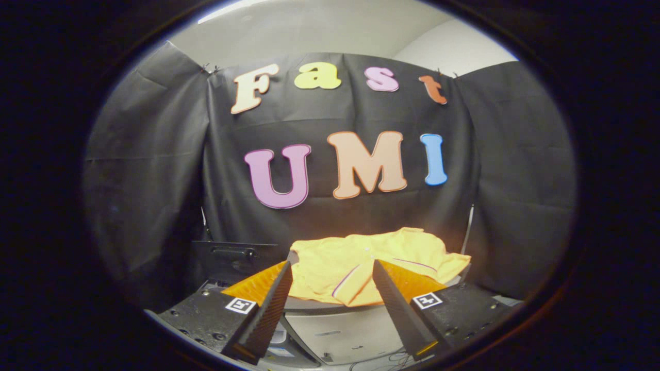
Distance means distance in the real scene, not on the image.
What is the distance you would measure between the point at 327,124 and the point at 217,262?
2.501 ft

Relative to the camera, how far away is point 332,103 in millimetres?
656

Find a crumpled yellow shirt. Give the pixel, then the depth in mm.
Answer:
(361, 263), 309 mm

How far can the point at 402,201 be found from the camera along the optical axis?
2.372 ft

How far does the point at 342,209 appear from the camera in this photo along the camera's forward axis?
710mm

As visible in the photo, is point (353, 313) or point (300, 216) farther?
point (300, 216)

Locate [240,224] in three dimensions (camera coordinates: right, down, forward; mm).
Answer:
(-454, 180, 712)

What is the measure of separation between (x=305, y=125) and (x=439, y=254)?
69.0cm

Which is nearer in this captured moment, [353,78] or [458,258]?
[458,258]

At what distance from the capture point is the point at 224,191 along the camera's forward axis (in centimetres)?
69.1

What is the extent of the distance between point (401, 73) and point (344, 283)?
1.12 metres

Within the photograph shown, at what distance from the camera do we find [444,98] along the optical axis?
699 mm

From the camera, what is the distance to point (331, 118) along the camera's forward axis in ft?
2.16

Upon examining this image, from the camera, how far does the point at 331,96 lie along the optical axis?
65.5 cm

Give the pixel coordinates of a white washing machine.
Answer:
[330,330]

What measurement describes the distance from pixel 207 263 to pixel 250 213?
34.4 cm

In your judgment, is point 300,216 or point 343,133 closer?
point 343,133

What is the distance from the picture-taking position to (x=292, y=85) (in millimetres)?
637

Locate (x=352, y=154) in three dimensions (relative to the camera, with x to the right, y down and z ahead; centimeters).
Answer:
(7.3, -17.3, 66.0)
